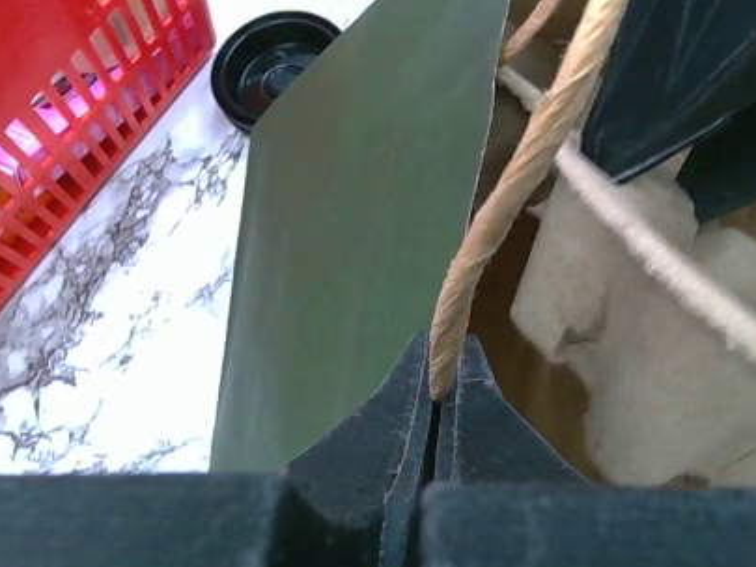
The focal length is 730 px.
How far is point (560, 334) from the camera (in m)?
0.188
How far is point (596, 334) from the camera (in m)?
0.185
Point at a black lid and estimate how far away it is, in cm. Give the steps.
Location: (271, 51)
Endpoints: (219, 105), (304, 13)
Span in pixels = √((304 - 219)² + (105 - 13)²) = 125 px
True span ≈ 8.2 cm
Depth = focal length × true span / span in pixels = 730 × 8.2 / 125 = 47.9 cm
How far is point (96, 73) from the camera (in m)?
0.394
